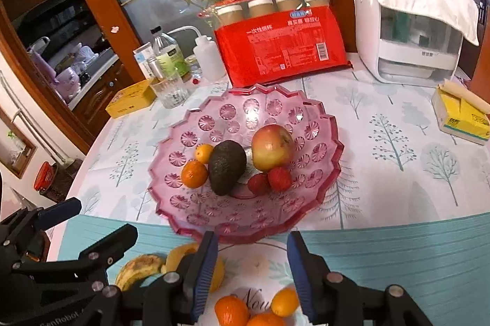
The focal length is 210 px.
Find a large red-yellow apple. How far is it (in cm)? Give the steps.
Location: (271, 143)
Edges: (263, 126), (278, 166)
Size in pixels = √((278 − 263)² + (166 − 126)²) = 43 px
Real size ≈ 6.0 cm
Depth = focal length × real size ÷ size in pixels = 210 × 6.0 ÷ 43 = 29.3 cm
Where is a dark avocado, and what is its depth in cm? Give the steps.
Location: (228, 160)
Edges: (211, 185), (239, 145)
Size in pixels = √((239 − 211)² + (185 − 145)²) = 49 px
Real size ≈ 7.1 cm
Depth = focal length × real size ÷ size in pixels = 210 × 7.1 ÷ 49 = 30.4 cm
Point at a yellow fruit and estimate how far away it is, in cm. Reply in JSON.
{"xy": [285, 302], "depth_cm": 20.1}
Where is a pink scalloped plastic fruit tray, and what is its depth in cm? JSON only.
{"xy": [242, 217], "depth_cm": 27.0}
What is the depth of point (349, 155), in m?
0.31
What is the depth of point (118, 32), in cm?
47.7
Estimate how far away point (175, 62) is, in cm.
50.7
